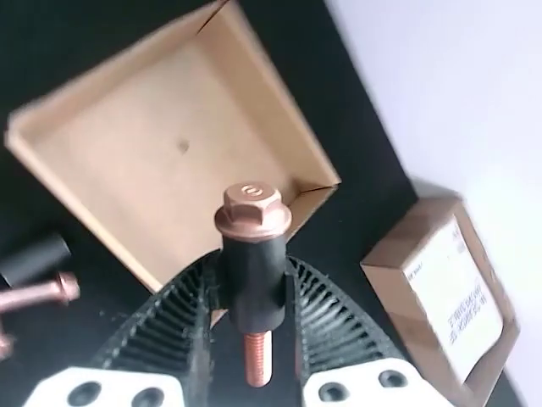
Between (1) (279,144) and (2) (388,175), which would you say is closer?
(1) (279,144)

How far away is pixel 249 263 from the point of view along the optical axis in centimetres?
11.3

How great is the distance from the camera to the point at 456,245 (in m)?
0.426

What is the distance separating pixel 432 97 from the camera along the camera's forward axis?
0.404 metres

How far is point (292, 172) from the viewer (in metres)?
0.348

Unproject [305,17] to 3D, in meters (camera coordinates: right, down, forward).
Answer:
(0.039, -0.182, 0.391)

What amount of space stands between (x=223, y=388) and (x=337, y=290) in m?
0.246

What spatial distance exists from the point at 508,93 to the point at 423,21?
4.08 inches

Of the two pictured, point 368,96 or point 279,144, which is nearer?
point 279,144

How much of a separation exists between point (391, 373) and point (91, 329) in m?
0.236

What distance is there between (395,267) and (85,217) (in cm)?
28.0

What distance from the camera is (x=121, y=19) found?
288mm

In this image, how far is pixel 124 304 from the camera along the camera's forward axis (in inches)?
10.75

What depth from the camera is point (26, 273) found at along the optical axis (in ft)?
0.774

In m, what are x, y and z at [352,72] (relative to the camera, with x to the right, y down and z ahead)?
(0.095, -0.138, 0.425)

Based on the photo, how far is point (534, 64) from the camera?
1.078ft

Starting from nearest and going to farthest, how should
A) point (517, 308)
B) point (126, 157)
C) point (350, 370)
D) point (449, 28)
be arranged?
1. point (350, 370)
2. point (126, 157)
3. point (449, 28)
4. point (517, 308)
